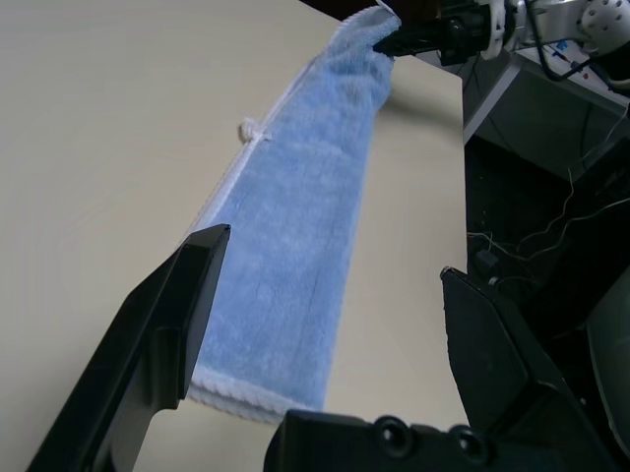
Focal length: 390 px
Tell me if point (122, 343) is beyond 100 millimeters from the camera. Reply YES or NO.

NO

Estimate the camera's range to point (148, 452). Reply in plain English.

Point (148, 452) sits 181 millimeters from the camera.

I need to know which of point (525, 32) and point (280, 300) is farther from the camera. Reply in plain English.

Measured from the camera, the farther of point (525, 32) and point (280, 300) is point (525, 32).

